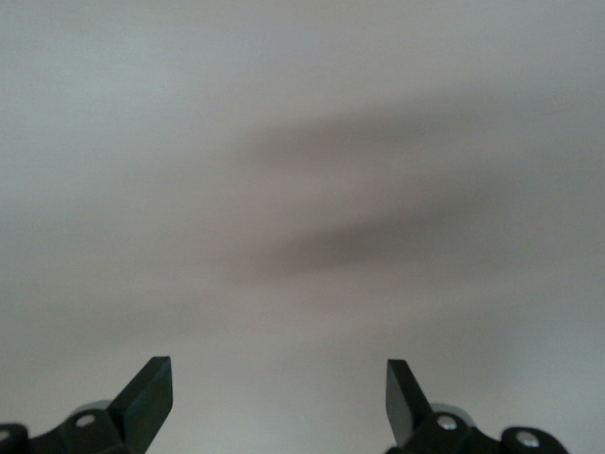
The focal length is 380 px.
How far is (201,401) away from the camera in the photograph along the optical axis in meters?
0.325

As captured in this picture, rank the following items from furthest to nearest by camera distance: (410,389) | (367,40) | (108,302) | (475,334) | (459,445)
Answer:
(475,334) > (108,302) > (367,40) > (410,389) > (459,445)

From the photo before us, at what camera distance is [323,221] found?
278 millimetres

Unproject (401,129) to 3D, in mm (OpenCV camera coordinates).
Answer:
(68, -67, 258)

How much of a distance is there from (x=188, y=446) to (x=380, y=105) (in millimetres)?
333

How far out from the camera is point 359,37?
23.5 centimetres

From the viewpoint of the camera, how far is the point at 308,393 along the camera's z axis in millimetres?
332

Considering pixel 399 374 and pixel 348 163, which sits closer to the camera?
pixel 399 374

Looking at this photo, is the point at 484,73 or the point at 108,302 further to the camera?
the point at 108,302

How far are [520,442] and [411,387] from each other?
35mm

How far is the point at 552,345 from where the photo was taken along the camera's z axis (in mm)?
338

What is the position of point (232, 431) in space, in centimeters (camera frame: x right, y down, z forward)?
(-6.4, 18.5, 34.0)

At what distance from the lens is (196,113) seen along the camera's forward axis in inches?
9.58

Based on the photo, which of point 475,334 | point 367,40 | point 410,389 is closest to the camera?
point 410,389

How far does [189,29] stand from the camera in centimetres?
22.6

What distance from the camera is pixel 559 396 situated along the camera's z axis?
0.358 m

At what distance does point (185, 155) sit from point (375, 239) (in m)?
0.149

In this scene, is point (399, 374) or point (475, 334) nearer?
point (399, 374)

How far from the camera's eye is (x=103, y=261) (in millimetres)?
274

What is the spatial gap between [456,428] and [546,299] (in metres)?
0.277

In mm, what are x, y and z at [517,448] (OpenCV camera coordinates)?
(54, 55, 93)

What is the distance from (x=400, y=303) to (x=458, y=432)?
0.696 ft

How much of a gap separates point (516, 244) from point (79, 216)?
1.079ft
